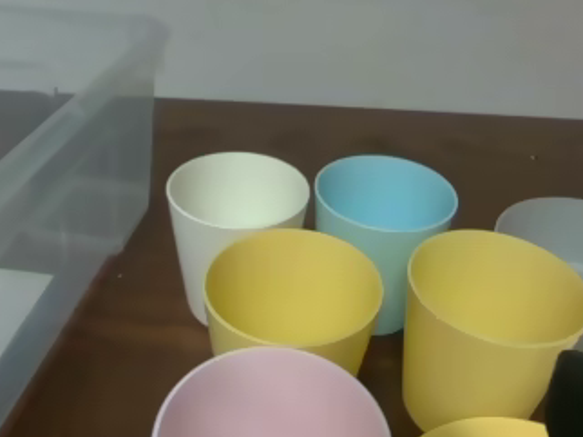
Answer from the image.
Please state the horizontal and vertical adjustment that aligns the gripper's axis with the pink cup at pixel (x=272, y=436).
Aligning the claw with the pink cup at pixel (x=272, y=436) in the gripper frame takes 0.5 cm to the right and 11.6 cm down.

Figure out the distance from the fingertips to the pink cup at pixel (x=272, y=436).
The pink cup at pixel (x=272, y=436) is 15.0 cm away.

